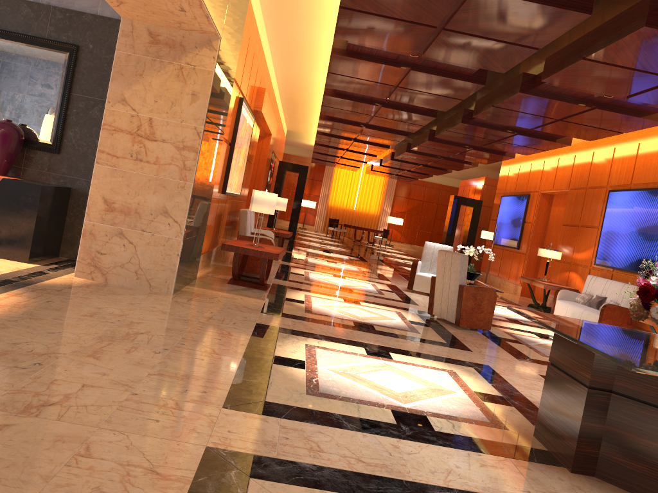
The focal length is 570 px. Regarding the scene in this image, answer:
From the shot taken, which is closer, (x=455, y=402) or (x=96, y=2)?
(x=455, y=402)

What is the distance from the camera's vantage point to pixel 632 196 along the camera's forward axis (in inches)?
393

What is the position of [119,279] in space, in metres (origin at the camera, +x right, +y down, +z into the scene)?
(-2.19, 0.58, 5.95)

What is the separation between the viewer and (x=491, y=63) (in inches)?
267

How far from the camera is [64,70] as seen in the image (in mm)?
6860

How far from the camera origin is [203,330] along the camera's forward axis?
15.6ft

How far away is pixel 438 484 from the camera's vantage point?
2.71m

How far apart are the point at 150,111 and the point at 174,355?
2977 mm

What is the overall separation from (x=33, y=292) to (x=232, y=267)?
8.89 feet

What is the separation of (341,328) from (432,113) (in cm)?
600

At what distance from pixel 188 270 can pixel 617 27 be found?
5142 mm

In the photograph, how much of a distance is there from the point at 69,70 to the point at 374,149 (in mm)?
11317

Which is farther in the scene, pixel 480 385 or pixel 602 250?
pixel 602 250

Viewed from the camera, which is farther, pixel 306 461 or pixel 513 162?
pixel 513 162

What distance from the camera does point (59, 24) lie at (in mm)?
6860

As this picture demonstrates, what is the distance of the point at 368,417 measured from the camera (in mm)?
3443

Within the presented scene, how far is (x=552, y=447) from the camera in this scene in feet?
11.2

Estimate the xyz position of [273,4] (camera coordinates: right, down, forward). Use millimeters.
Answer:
(-868, -3421, 8887)

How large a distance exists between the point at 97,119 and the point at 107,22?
1183 millimetres

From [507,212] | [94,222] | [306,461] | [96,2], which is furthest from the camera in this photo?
[507,212]

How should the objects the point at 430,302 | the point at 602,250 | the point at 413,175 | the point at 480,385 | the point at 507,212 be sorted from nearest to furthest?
the point at 480,385 < the point at 430,302 < the point at 602,250 < the point at 507,212 < the point at 413,175

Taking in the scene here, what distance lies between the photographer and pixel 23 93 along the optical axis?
684cm

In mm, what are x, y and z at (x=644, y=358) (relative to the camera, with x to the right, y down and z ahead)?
(1625, 694, 2930)
